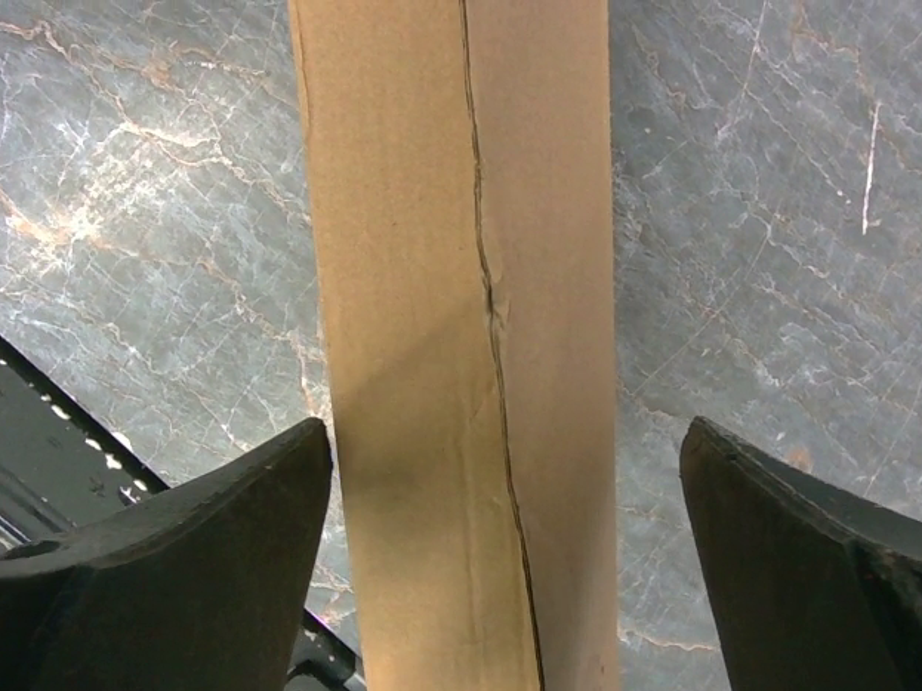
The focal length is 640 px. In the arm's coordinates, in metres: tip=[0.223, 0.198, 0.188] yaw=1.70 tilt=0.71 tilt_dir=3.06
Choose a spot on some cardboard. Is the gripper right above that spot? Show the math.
Cardboard: at (452, 88)
Spot straight below the gripper: (505, 429)
Error right in the picture ≈ -0.012 m
Error up in the picture ≈ 0.070 m
Picture right, in the arm's axes = (cos(yaw), sin(yaw)) = (cos(1.70), sin(1.70)) = (-0.129, 0.992)
Picture up, in the arm's axes = (-sin(yaw), cos(yaw)) = (-0.992, -0.129)
Move = error right × picture right + error up × picture up = -0.012 × (-0.129, 0.992) + 0.070 × (-0.992, -0.129) = (-0.068, -0.021) m
Target = tip + move = (0.223, 0.198) + (-0.068, -0.021) = (0.155, 0.177) m
Distance to move = √((-0.068)² + (-0.021)²) = 0.071 m
Lined up (within 0.02 m)? 0.071 ≥ 0.02, so no
